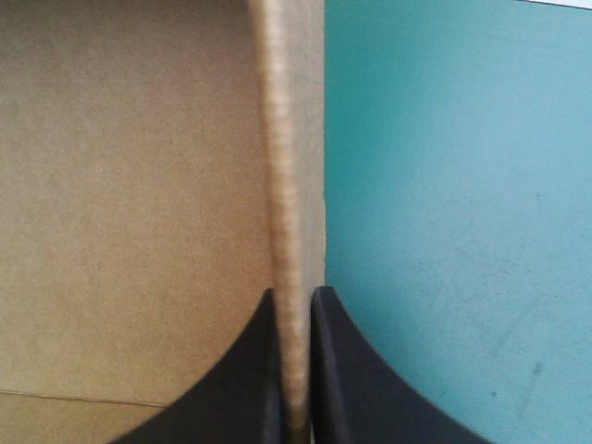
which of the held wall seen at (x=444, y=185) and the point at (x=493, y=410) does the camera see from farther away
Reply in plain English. The more distant is the held wall seen at (x=444, y=185).
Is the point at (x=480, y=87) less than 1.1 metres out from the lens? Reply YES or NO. YES
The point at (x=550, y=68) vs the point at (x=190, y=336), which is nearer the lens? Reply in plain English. It's the point at (x=190, y=336).
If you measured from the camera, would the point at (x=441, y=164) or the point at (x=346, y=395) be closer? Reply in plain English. Closer: the point at (x=346, y=395)
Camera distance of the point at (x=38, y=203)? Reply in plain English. Roughly 0.191 metres from the viewpoint.
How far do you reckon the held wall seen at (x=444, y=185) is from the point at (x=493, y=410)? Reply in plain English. Around 0.193 metres, point to point.
